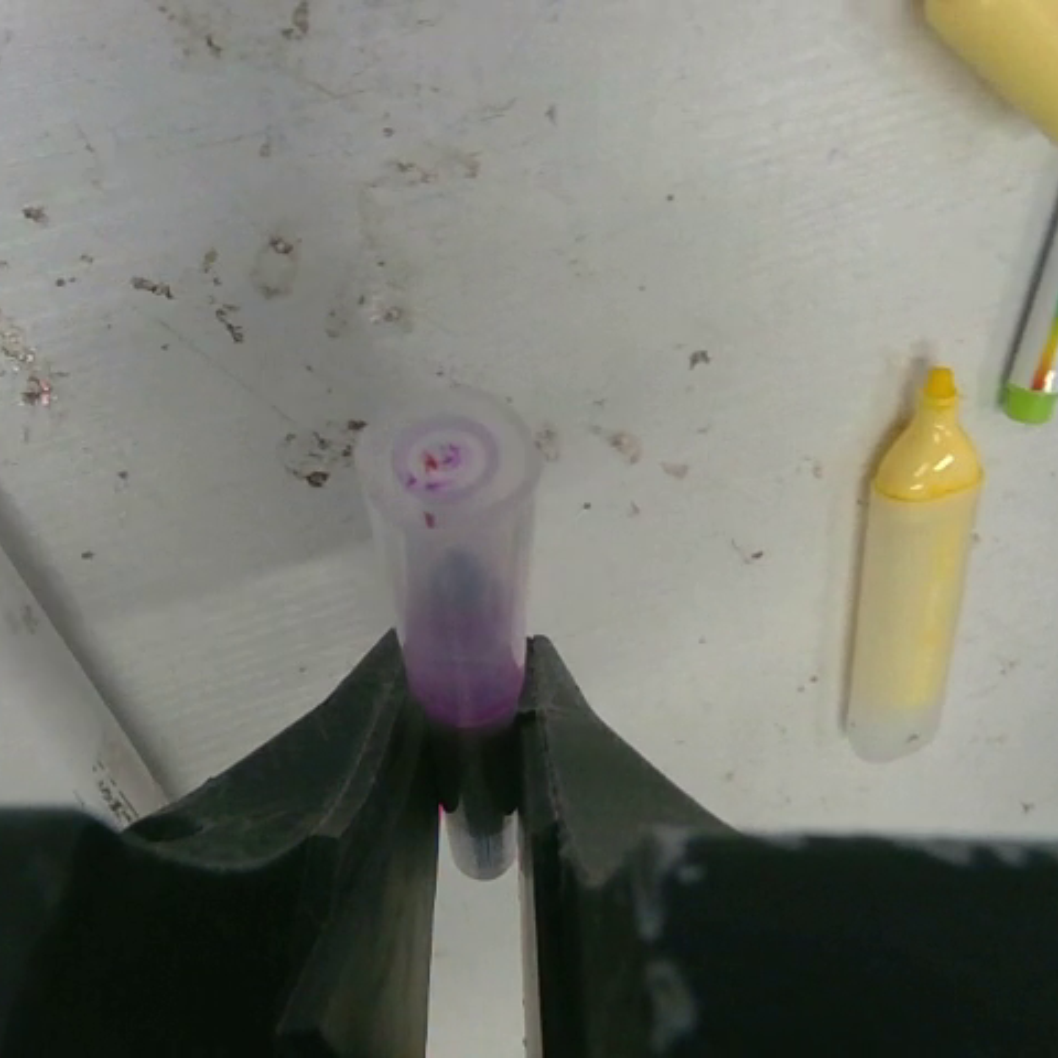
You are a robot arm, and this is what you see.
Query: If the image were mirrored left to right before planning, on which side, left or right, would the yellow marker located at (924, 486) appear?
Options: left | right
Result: left
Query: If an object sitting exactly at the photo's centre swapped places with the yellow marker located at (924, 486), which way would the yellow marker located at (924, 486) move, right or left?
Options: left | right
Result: left
